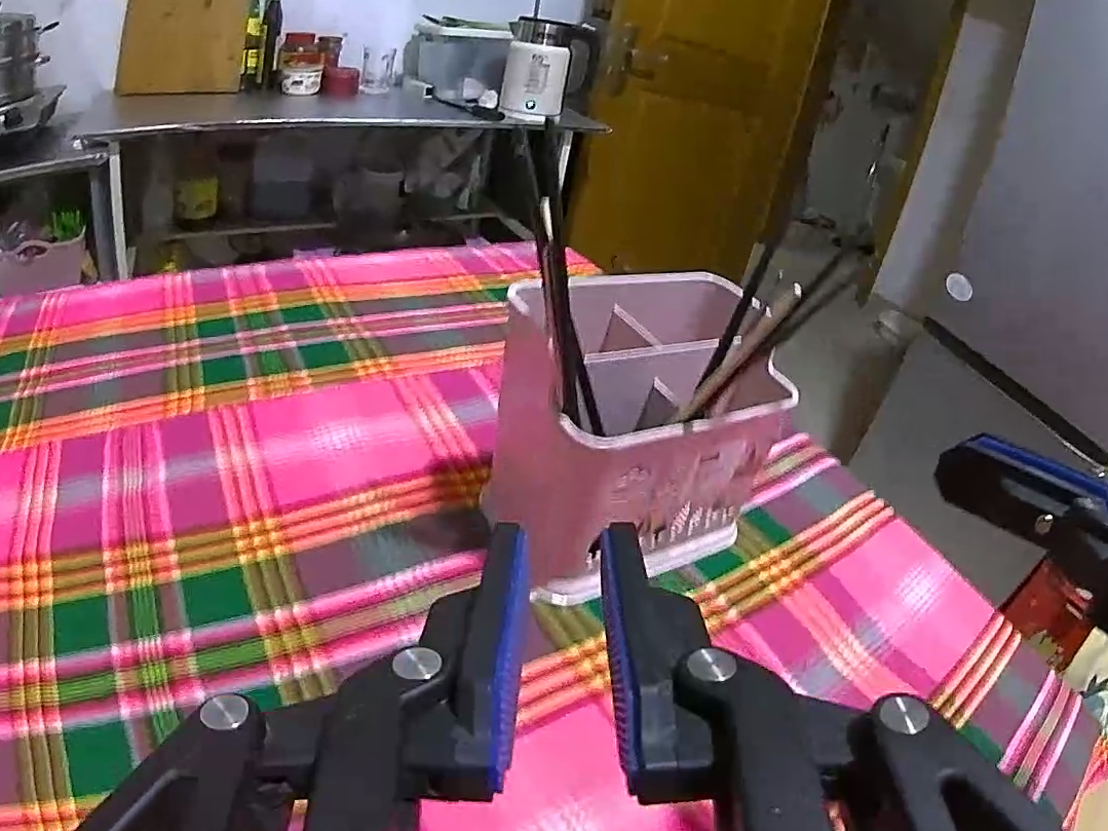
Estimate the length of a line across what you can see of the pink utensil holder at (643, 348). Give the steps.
Physical size ≈ 15.3 cm
Opposite edges: (498, 421), (766, 456)
Size in pixels = sqrt((766 - 498)^2 + (456 - 421)^2) = 270 px
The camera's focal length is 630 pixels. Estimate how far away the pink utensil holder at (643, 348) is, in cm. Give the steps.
Distance = focal length * physical size / size in pixels = 630 * 15.3 / 270 = 35.7 cm
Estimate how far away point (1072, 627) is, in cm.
94.7
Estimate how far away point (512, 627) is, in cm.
9.0
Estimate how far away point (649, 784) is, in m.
0.065
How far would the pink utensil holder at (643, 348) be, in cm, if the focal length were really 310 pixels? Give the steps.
Distance = focal length * physical size / size in pixels = 310 * 15.3 / 270 = 17.6 cm
